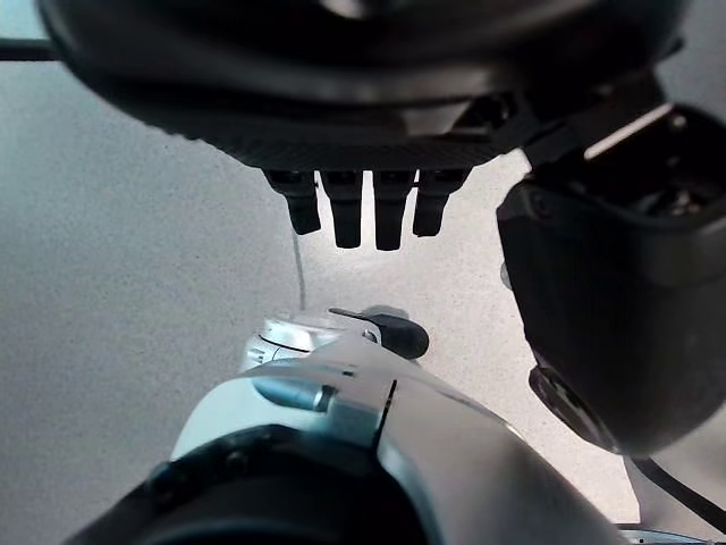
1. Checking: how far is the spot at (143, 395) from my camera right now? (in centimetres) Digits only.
58.6
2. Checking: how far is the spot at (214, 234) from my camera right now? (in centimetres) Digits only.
59.1
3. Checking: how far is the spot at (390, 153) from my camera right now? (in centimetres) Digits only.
6.4
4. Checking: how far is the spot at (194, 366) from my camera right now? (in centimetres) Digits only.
58.7
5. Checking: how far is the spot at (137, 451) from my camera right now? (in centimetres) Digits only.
58.4
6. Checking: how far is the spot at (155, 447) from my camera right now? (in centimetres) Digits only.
58.4
